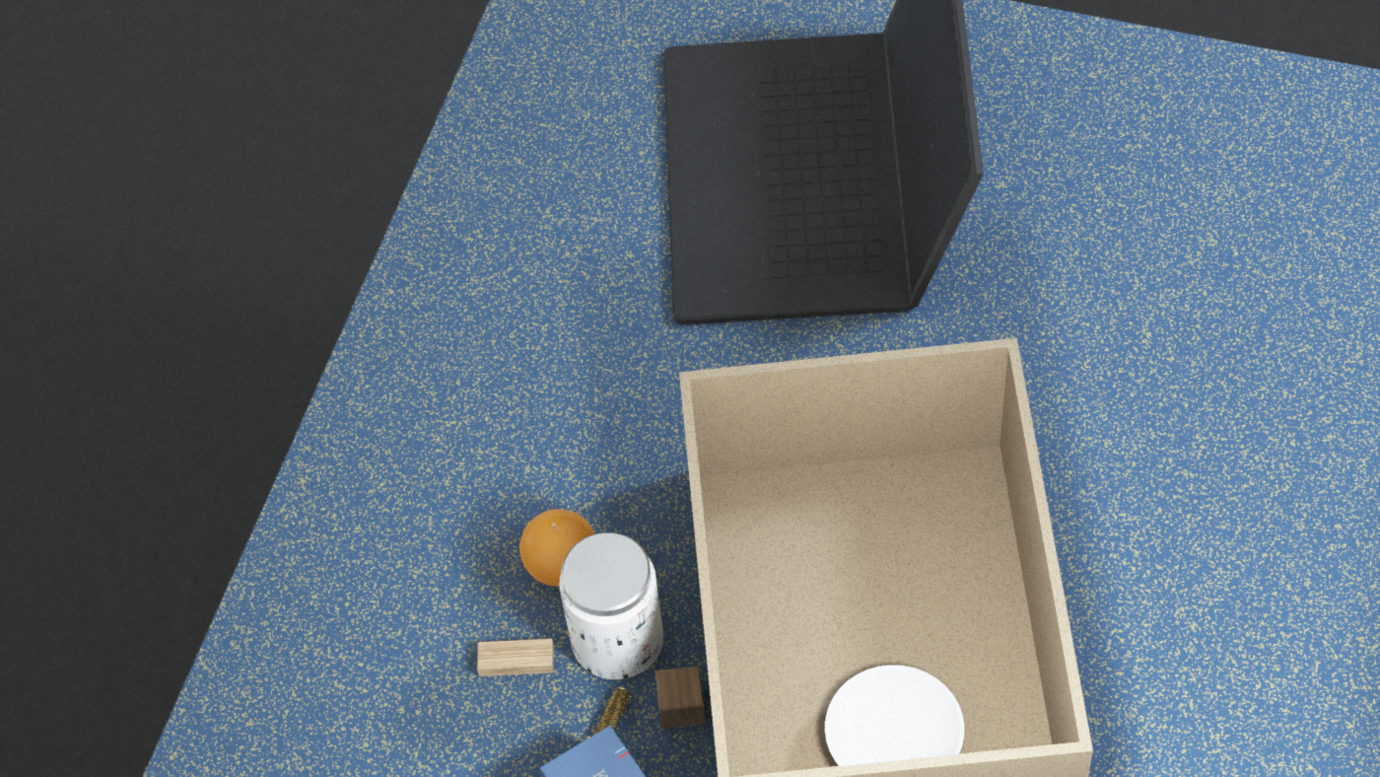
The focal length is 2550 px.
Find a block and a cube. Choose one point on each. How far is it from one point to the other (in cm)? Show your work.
Block: pixel (516, 657), depth ≈ 229.0 cm
Cube: pixel (680, 697), depth ≈ 223.3 cm
Gap in the image plane ≈ 15.1 cm
Depth gap = 229.0 − 223.3 = 5.7 cm
Distance = √(gap in the image plane² + depth gap²) = √(15.1² + 5.7²) = 16.1 cm
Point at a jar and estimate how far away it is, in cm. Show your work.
Position in the image: (611, 605)
Opposite edges: (565, 612), (657, 599)
Apparent span = √((657 − 565)² + (612 − 599)²) = 93 px
Real span ≈ 8.1 cm
Distance from the camera = focal length × real span / apparent span = 2550 × 8.1 / 93 = 222.1 cm
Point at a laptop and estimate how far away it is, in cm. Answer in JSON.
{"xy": [819, 168], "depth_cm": 257.2}
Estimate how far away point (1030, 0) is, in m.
3.754
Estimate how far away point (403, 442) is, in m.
2.438
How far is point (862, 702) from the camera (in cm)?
224.5
